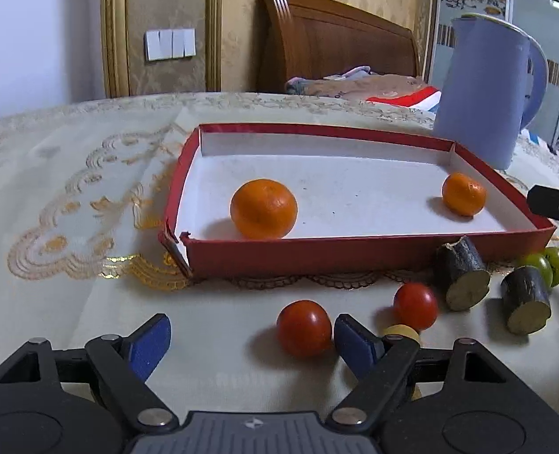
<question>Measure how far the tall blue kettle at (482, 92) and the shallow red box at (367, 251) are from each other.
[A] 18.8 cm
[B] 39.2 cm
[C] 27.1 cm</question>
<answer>B</answer>
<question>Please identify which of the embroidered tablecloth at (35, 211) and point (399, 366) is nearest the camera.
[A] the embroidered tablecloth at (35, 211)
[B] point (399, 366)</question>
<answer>B</answer>
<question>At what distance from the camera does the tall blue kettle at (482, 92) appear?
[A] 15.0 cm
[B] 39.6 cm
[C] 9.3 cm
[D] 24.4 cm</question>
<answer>B</answer>
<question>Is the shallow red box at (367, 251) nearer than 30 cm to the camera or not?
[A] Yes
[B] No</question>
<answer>A</answer>
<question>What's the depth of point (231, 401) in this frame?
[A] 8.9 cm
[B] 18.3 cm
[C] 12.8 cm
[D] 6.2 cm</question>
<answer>C</answer>
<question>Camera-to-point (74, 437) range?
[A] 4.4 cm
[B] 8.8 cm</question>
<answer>A</answer>
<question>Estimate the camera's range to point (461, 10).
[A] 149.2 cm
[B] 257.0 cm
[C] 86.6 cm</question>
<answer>B</answer>
